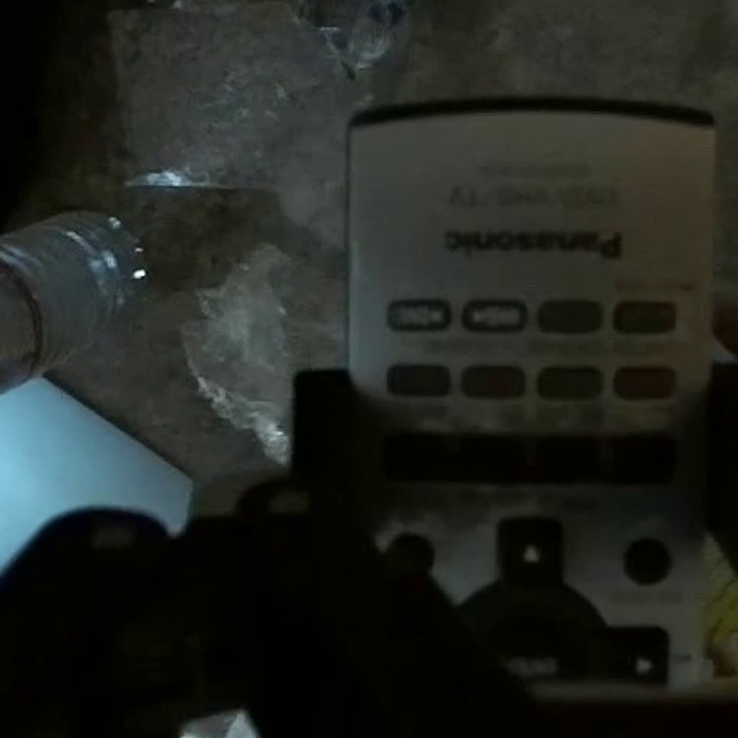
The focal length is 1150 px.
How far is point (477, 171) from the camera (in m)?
0.157
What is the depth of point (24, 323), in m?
0.444
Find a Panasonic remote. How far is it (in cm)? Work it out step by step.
Position in the image: (531, 202)
Edges: (356, 392), (705, 392)
Apparent size = 705 - 356 = 349 px
Physical size: about 4.7 cm
Depth = focal length * physical size / apparent size = 1150 * 4.7 / 349 = 15.5 cm
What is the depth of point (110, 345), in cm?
54.6
